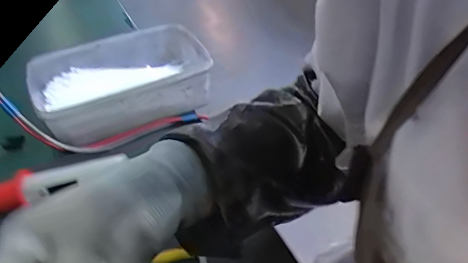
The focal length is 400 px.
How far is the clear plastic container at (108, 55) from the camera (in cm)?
55.8
